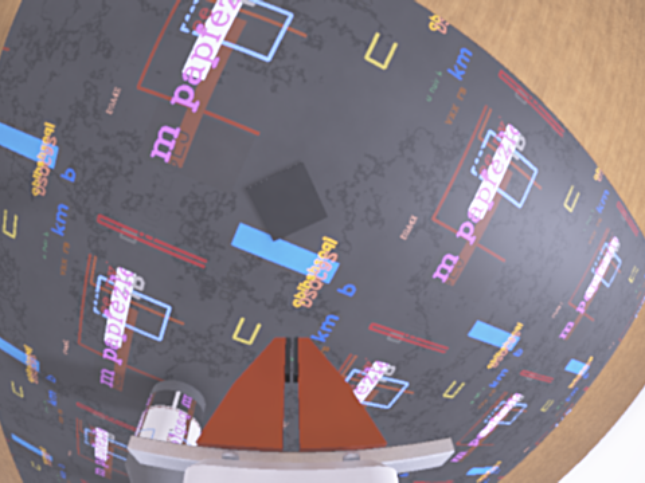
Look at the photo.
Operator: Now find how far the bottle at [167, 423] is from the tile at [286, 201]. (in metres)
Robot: 0.22 m
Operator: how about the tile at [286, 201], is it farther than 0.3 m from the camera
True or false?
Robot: false
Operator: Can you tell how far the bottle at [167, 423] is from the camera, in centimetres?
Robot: 24 cm
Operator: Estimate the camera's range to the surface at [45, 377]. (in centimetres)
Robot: 27 cm
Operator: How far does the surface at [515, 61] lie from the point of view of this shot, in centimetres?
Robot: 88 cm
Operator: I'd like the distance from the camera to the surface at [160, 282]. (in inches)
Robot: 10 in
